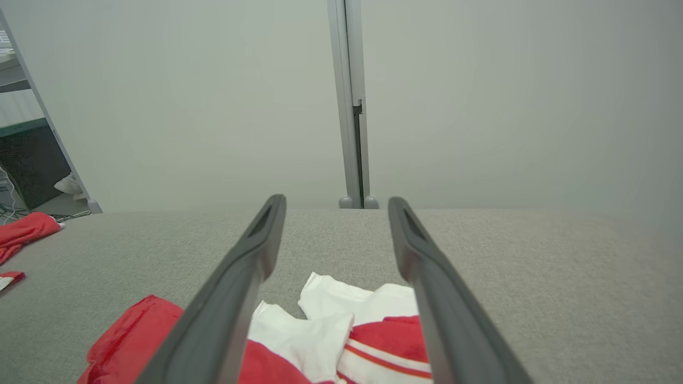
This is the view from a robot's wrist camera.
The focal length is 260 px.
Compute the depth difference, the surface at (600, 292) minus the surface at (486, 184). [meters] -0.403 metres.
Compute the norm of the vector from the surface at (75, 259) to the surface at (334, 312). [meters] 0.407 metres.
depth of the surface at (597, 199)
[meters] 0.593 metres.
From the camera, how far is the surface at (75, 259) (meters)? 0.365 metres.
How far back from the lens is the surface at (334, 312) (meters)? 0.229 metres.
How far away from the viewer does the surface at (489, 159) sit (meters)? 0.607 metres.
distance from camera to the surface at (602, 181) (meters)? 0.573 metres.
